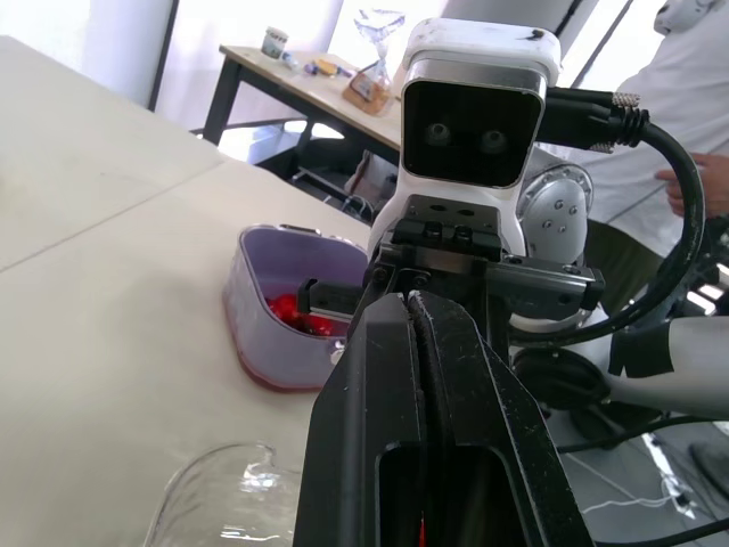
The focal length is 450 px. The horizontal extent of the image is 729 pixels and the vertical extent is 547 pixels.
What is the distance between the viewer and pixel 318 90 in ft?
4.251

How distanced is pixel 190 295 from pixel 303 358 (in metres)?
0.139

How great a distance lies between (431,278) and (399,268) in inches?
0.44

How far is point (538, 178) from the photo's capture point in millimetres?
234

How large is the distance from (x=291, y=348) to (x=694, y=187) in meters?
0.258

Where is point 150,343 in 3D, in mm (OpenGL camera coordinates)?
(-166, -55, -344)

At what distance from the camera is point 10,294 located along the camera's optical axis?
1.065ft

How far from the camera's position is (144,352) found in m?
0.335

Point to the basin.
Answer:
[256, 320]

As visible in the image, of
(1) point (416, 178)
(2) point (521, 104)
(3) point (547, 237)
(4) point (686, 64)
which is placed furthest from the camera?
(4) point (686, 64)

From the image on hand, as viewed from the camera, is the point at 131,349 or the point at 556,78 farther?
the point at 131,349

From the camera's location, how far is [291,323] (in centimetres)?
39.3

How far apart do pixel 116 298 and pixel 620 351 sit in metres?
0.392

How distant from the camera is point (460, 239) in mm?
148

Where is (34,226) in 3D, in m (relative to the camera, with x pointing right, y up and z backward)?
(-0.291, 0.041, -0.389)

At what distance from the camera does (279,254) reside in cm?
44.2

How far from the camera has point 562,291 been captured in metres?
0.146

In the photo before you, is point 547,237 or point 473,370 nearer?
point 473,370
